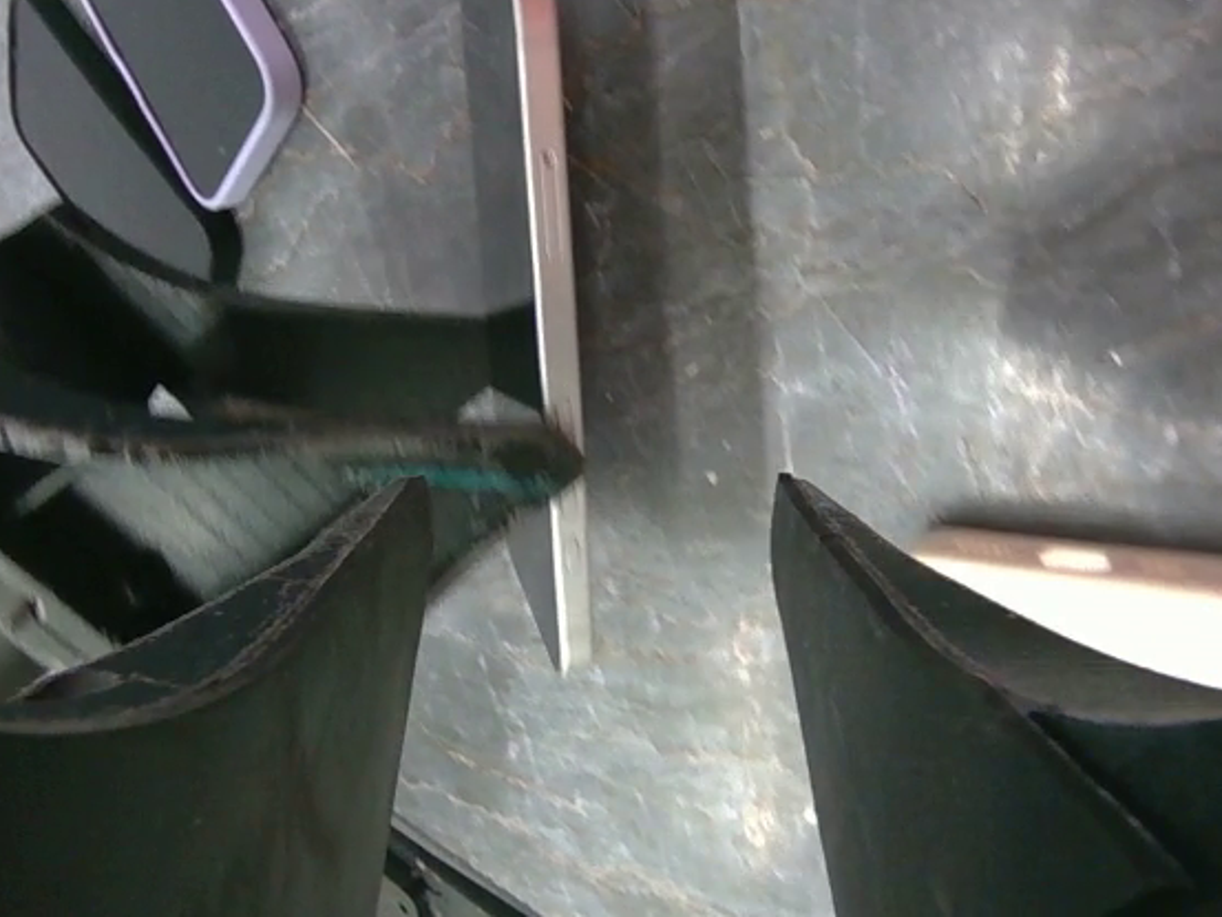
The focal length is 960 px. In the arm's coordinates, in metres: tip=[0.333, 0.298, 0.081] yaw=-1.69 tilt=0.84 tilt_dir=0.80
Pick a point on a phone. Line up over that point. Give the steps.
Phone: pixel (184, 20)
Where the gripper would land: (826, 369)
Gap right in the picture ≈ -0.217 m
Gap up in the picture ≈ 0.064 m
Picture right, in the arm's axes = (cos(yaw), sin(yaw)) = (cos(-1.69), sin(-1.69)) = (-0.119, -0.993)
Picture up, in the arm's axes = (-sin(yaw), cos(yaw)) = (0.993, -0.119)
Move = gap right × picture right + gap up × picture up = -0.217 × (-0.119, -0.993) + 0.064 × (0.993, -0.119) = (0.089, 0.208) m
Target = tip + move = (0.333, 0.298) + (0.089, 0.208) = (0.422, 0.506) m
Distance to move = √(0.089² + 0.208²) = 0.226 m
Lined up before the move (within 0.02 m)? 0.226 ≥ 0.02, so no
